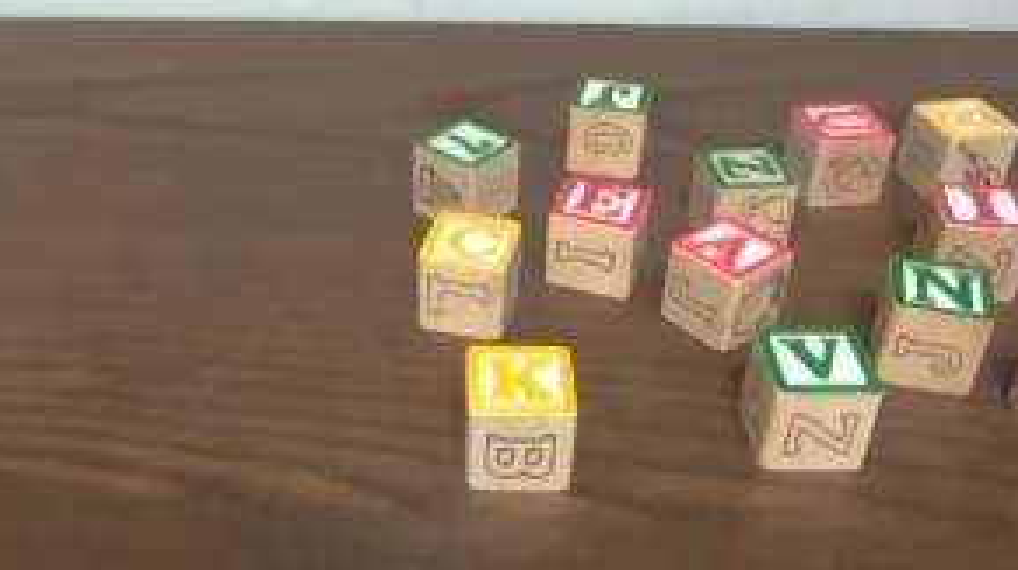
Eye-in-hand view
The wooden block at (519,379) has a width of 2.9 cm.
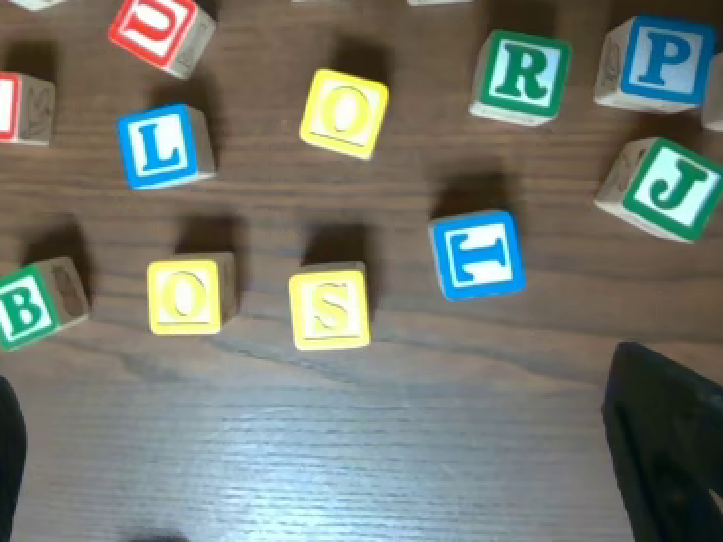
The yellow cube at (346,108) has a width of 3.0 cm.
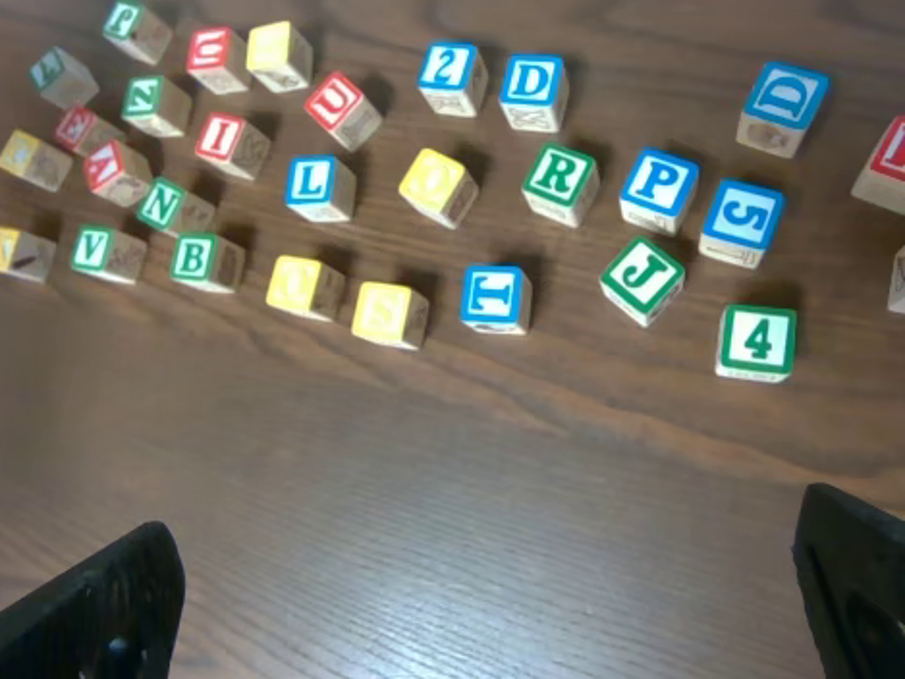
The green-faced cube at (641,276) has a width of 3.3 cm.
